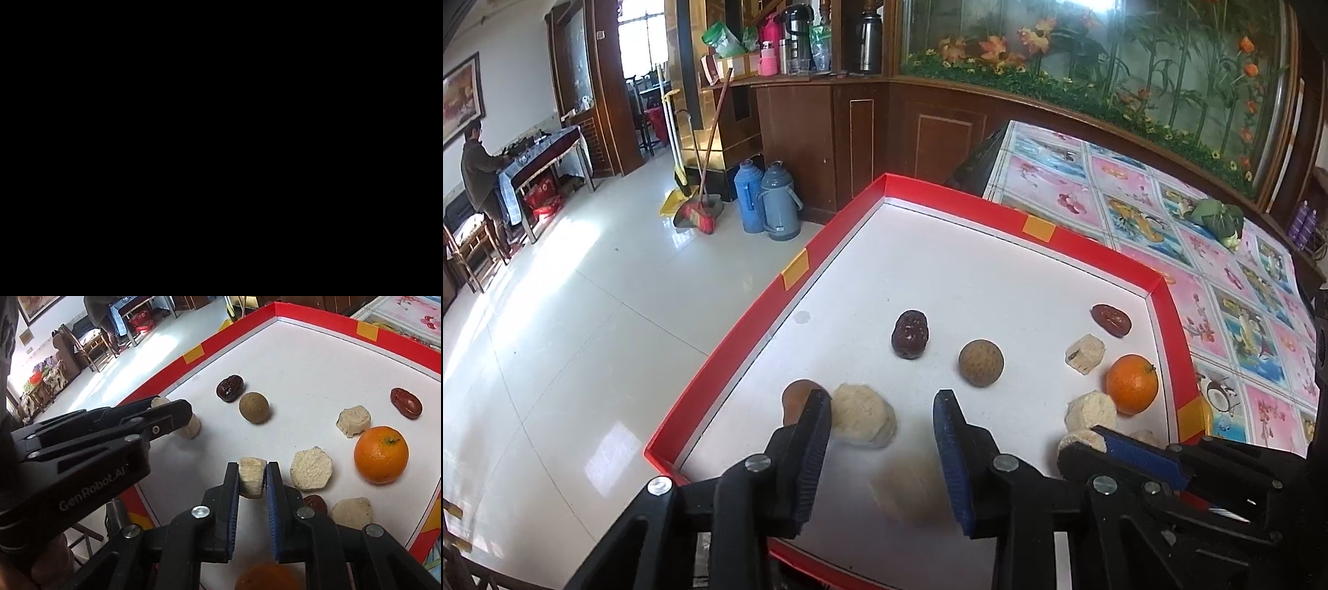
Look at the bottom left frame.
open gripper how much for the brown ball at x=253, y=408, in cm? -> 2.2 centimetres
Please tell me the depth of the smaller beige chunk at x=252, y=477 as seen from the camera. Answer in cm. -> 11.2 centimetres
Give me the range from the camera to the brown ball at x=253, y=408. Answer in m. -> 0.166 metres
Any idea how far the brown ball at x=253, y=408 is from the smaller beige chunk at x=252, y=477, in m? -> 0.065 metres
